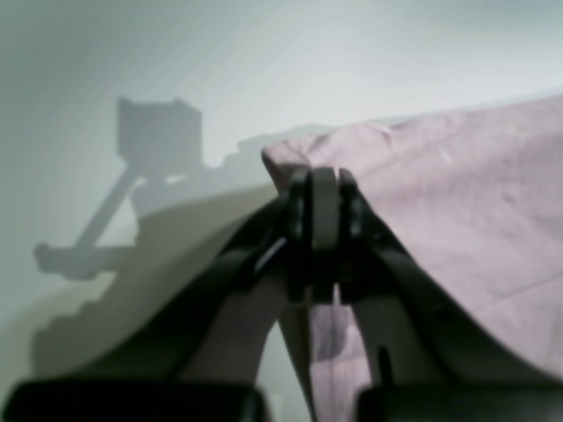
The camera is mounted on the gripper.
Estimate how far from the lens the spot at pixel (146, 71) is.
A: 36 centimetres B: 21 centimetres
B
The spot at pixel (529, 112) from the spot at pixel (146, 71), distance?
A: 46 centimetres B: 25 centimetres C: 13 centimetres D: 85 centimetres
B
Is the spot at pixel (292, 238) farther from the camera than the spot at pixel (529, 112)?
A: Yes B: No
B
Estimate how far from the lens the spot at pixel (302, 54) is.
A: 35 centimetres B: 7 centimetres C: 12 centimetres D: 21 centimetres
D
